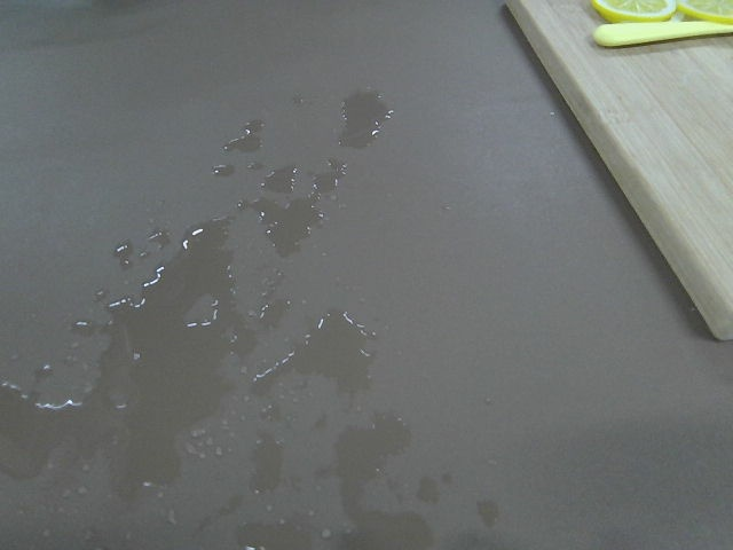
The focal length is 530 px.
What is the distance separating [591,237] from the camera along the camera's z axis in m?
0.277

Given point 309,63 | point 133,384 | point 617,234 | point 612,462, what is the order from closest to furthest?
point 612,462 < point 133,384 < point 617,234 < point 309,63

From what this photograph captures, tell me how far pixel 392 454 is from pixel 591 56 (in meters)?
0.293

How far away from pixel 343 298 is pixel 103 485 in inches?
4.95

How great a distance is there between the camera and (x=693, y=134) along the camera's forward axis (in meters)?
0.299

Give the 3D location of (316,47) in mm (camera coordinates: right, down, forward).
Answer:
(-39, -172, 403)

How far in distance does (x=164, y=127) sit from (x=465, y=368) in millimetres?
250

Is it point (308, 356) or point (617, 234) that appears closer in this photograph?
point (308, 356)

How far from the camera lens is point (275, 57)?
396 mm

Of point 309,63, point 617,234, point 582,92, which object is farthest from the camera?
point 309,63

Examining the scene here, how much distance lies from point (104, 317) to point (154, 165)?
11.1 centimetres

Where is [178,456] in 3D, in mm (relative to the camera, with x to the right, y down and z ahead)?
(-76, 73, 211)

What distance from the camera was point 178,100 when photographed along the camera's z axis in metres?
0.365

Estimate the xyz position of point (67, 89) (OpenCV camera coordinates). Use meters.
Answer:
(-0.215, -0.131, 0.377)

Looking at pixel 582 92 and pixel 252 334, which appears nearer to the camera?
pixel 252 334

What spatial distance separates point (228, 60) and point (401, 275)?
0.240 metres

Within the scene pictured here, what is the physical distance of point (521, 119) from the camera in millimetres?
340

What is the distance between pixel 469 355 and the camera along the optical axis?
23.6 cm

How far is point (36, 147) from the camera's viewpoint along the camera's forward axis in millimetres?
338

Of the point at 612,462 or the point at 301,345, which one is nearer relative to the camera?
the point at 612,462

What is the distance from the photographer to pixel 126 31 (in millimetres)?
428

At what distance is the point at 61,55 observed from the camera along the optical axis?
0.408 m

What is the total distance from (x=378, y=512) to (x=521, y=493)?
0.054m
